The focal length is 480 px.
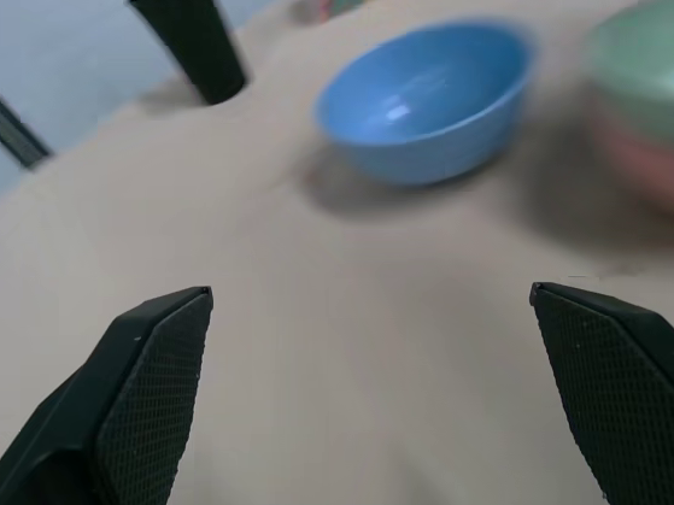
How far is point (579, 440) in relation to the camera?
85 millimetres

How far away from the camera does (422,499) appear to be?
165mm

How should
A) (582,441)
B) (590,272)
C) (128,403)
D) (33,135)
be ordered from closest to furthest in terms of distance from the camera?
(128,403)
(582,441)
(590,272)
(33,135)

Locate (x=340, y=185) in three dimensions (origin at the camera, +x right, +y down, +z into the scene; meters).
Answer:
(0.003, -0.047, 0.333)

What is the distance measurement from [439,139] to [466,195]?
0.044 meters

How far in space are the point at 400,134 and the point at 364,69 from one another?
5.3 centimetres

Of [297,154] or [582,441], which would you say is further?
[297,154]

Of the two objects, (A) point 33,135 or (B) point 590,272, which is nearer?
(B) point 590,272

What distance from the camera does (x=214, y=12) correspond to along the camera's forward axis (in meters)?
0.465

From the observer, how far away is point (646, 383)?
0.066 m

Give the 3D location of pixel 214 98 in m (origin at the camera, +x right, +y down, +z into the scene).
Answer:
(-0.136, -0.171, 0.529)

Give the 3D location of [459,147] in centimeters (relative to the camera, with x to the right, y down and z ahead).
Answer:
(6.4, -5.5, 25.0)

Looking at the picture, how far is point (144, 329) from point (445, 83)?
1.005 ft

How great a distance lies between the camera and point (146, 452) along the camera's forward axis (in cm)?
6.6

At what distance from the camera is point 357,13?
1.822 feet

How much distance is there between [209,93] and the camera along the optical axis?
0.526m

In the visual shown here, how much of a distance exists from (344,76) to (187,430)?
29.0 centimetres

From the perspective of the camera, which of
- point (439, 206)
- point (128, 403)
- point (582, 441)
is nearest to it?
point (128, 403)

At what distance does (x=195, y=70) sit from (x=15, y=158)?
0.421 metres

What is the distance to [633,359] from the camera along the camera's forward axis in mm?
69

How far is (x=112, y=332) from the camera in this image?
73mm
